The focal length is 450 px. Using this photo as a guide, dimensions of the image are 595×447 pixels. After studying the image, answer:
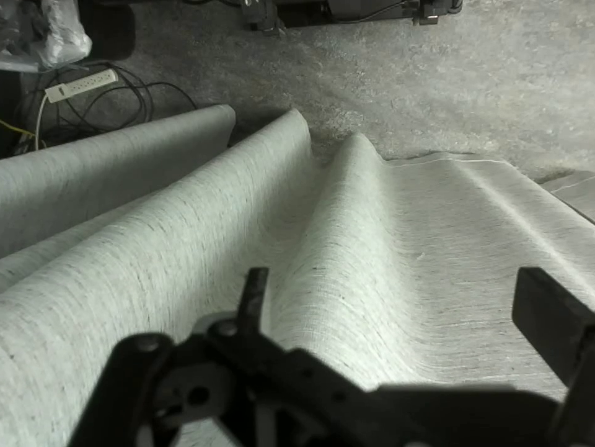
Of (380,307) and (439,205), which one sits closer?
(380,307)

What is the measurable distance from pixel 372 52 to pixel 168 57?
69.4cm

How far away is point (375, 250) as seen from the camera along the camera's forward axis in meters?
0.630

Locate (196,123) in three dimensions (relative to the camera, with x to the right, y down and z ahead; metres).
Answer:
(-0.258, -0.257, 1.172)

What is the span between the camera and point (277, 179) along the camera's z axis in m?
0.965

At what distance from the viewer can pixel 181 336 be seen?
0.461 metres

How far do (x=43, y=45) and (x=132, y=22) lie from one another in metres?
0.434

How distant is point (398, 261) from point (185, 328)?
0.386 meters

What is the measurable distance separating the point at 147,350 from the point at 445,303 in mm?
545

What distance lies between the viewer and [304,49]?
4.964 ft

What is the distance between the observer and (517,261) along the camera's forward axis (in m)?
0.685

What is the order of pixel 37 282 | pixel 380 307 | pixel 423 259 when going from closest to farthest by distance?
pixel 37 282, pixel 380 307, pixel 423 259

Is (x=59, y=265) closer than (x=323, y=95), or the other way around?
(x=59, y=265)

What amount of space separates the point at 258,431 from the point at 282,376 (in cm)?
1.9

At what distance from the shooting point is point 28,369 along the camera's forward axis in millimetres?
264

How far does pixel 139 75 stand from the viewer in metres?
1.602

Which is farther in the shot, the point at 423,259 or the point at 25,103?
the point at 25,103

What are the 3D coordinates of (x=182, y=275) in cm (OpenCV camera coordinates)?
(-11.7, 5.3, 46.4)

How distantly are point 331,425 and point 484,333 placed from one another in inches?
19.56

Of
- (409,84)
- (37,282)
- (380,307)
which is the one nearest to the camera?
(37,282)

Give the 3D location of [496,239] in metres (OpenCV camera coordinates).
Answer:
(0.341, 0.028, 0.772)

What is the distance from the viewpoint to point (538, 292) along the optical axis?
5.58 inches

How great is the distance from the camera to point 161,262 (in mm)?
425
